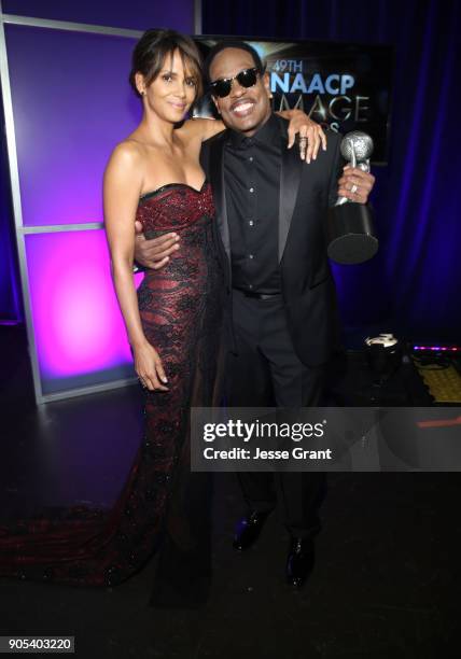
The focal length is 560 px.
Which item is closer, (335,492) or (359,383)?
(335,492)

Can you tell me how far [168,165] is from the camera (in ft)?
6.23

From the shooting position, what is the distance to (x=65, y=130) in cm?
340

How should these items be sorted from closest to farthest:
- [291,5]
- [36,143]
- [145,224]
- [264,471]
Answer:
[145,224], [264,471], [36,143], [291,5]

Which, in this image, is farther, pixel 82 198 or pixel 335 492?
pixel 82 198

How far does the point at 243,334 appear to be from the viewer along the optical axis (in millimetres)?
2043

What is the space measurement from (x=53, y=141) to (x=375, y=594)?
2943 millimetres

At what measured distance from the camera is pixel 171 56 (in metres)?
1.77

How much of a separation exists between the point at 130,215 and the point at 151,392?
64 cm

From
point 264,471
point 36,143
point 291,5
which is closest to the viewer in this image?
point 264,471

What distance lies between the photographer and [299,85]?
4.13m

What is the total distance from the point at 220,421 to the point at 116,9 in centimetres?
266

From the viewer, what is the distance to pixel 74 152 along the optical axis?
346 cm

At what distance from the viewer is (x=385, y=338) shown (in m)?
3.15

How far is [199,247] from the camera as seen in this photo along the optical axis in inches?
76.9

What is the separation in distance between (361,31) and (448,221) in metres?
1.72

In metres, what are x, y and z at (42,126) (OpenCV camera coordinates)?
(-1.11, -1.19, 3.30)

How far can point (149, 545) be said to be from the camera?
2172mm

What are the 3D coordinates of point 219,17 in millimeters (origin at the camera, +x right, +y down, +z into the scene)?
(-91, -2517, 4527)

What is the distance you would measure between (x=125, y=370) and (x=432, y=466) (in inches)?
84.2

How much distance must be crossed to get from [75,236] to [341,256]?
2402 millimetres

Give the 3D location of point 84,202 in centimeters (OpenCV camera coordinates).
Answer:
(-93, -81, 357)

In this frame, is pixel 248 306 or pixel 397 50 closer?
pixel 248 306
